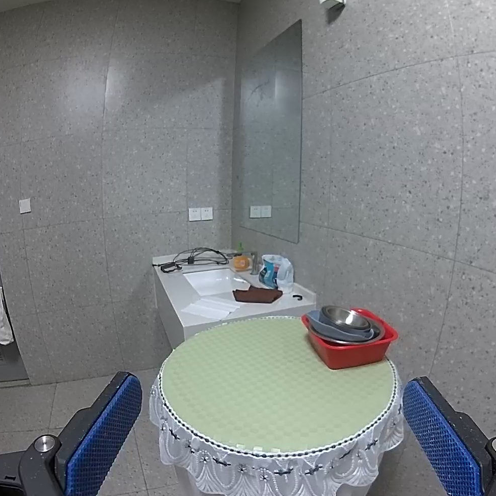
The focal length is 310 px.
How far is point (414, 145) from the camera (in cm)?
78.1
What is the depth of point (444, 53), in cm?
59.4
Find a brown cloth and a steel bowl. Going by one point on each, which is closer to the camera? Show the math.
Brown cloth: at (257, 295), depth ≈ 131.2 cm
Steel bowl: at (344, 317), depth ≈ 79.0 cm
Compare the depths: 79.0 < 131.2
Answer: steel bowl
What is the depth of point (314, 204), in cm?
125.7
